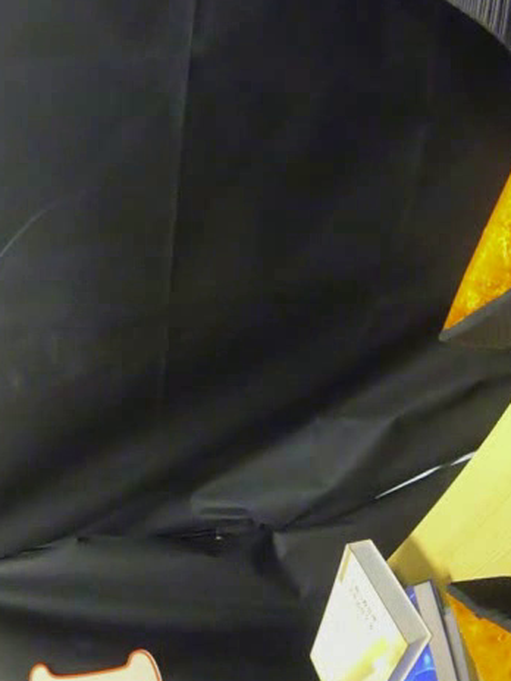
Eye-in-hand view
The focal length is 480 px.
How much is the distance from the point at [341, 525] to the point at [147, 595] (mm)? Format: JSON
{"result_mm": 493}
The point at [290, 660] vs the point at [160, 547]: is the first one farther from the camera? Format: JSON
{"result": false}
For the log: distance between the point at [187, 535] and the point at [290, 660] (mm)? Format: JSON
{"result_mm": 353}
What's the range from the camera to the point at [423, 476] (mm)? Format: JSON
{"result_mm": 980}
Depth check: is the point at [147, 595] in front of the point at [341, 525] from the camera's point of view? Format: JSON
{"result": true}
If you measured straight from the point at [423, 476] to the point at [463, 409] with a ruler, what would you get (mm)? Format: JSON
{"result_mm": 189}
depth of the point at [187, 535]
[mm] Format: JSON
{"result_mm": 899}
